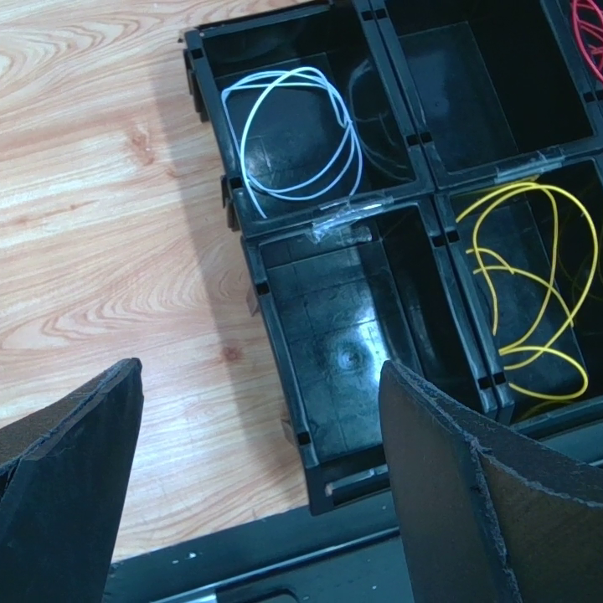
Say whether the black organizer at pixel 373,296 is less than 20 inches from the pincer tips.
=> yes
